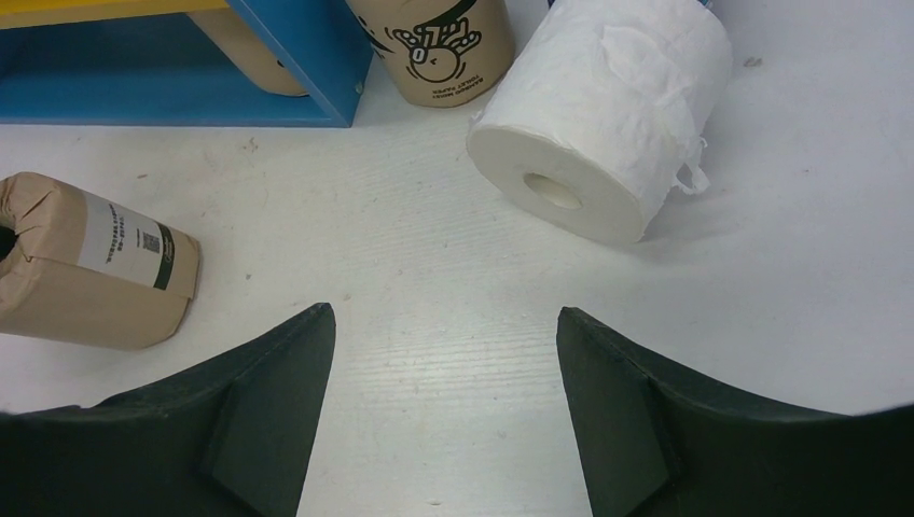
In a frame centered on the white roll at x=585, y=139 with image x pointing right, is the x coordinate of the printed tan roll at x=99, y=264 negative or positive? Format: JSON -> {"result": "negative"}
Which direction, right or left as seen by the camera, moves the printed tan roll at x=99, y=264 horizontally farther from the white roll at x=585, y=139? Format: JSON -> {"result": "left"}
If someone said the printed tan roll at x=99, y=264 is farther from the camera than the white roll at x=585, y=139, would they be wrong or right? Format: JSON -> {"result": "right"}
